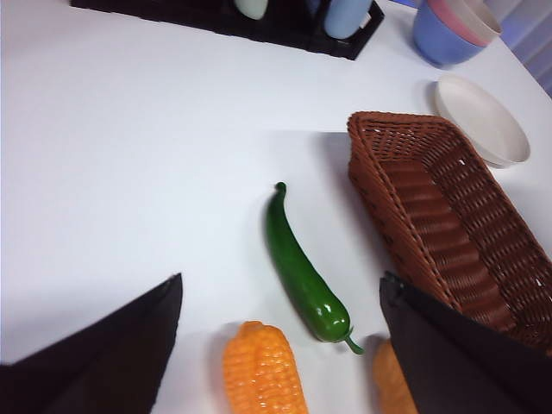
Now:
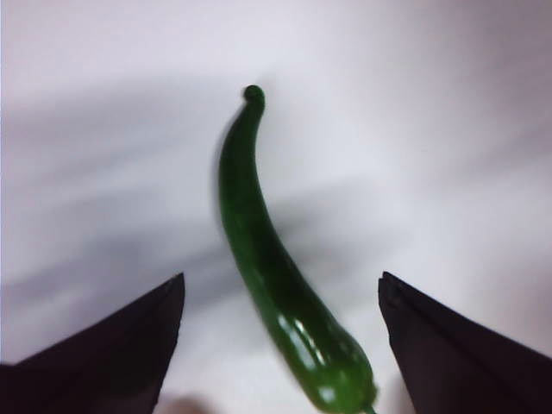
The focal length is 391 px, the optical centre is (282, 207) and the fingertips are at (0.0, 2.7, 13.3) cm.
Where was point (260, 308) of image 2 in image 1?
[288, 290]
